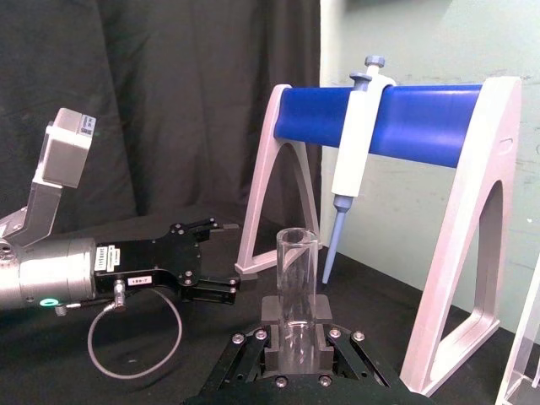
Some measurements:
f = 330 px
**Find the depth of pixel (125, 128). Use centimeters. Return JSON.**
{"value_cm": 68.2}

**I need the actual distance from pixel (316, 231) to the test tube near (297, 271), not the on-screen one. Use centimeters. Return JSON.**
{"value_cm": 48.3}

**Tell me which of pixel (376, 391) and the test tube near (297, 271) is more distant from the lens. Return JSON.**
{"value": "test tube near (297, 271)"}

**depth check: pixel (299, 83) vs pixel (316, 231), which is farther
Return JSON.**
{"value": "pixel (299, 83)"}

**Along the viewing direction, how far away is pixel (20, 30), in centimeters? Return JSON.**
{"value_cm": 53.1}

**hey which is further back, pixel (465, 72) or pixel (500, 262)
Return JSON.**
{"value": "pixel (465, 72)"}

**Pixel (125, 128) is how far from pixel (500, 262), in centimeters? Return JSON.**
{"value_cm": 67.0}

